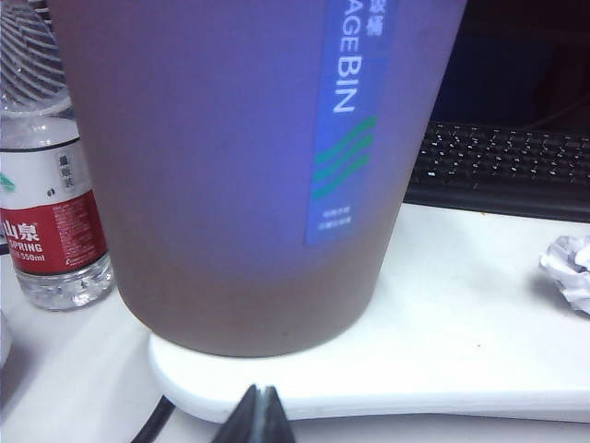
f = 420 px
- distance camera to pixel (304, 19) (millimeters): 128
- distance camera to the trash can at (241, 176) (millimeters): 158
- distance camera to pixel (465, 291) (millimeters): 287
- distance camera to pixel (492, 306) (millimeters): 276
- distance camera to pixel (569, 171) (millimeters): 422
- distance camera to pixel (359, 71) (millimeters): 145
